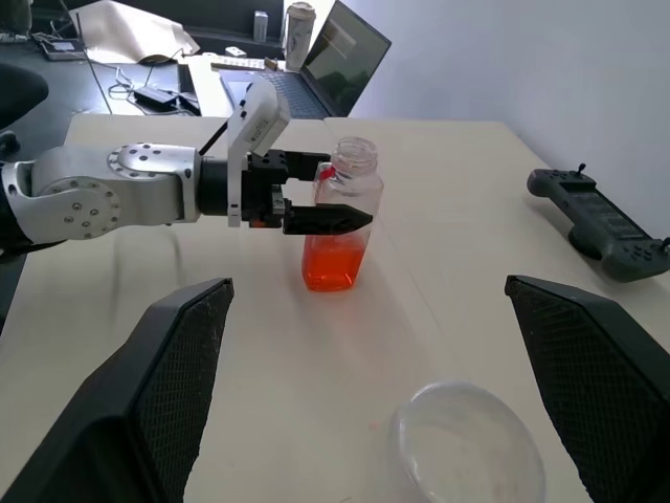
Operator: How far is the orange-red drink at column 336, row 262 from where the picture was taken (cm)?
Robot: 41.2 centimetres
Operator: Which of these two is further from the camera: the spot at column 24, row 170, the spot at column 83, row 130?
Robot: the spot at column 83, row 130
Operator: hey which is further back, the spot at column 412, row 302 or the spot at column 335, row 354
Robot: the spot at column 412, row 302
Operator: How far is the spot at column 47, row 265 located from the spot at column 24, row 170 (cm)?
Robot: 11.7 centimetres
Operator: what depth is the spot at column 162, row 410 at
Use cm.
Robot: 6.4 centimetres
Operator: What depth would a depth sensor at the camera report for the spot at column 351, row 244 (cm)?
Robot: 40.0 centimetres
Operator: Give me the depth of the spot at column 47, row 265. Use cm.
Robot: 38.4 centimetres
